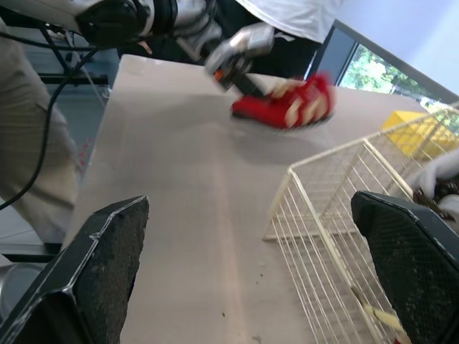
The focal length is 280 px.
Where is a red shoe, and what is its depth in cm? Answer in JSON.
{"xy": [297, 104], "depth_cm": 40.4}
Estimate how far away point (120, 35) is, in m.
0.314
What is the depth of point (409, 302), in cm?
7.2
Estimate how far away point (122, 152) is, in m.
0.378
